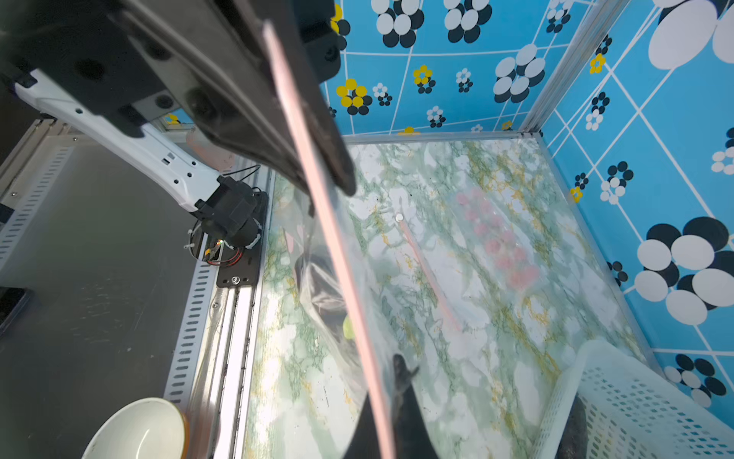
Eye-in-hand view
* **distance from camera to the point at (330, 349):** 44.1 cm
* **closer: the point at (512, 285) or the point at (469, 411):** The point at (469, 411)
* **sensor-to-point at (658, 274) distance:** 47.5 cm
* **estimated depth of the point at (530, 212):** 62.0 cm
